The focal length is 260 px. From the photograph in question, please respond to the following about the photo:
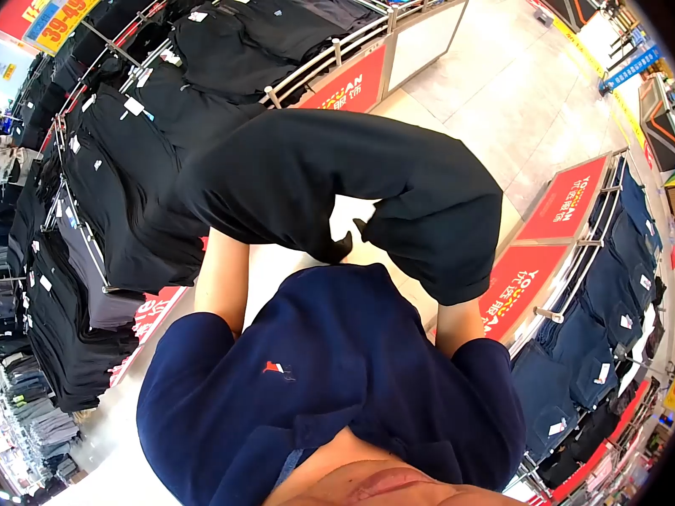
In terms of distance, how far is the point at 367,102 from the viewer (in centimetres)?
118.4

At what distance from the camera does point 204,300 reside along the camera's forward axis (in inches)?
14.22

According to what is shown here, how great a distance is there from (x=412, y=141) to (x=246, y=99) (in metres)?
0.657

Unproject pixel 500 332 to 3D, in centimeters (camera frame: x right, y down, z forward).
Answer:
(63.2, 30.0, 82.0)

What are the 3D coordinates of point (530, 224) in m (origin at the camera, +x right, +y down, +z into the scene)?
(1.161, -0.169, 1.227)

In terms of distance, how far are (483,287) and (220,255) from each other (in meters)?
0.392

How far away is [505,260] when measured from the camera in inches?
47.37

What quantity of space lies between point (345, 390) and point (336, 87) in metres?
1.029

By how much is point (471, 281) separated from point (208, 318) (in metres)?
0.374

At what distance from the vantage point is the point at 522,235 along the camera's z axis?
1.221 meters

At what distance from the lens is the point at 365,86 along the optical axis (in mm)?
1025

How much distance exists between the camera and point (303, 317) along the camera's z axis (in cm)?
34.1

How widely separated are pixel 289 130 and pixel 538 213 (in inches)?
63.73

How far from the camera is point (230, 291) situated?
0.368 m

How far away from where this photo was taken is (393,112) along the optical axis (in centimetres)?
138.2

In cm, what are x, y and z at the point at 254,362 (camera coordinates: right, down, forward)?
(-8.8, 11.9, 25.3)

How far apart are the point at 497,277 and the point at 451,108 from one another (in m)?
1.102

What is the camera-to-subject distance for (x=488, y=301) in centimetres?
108.3
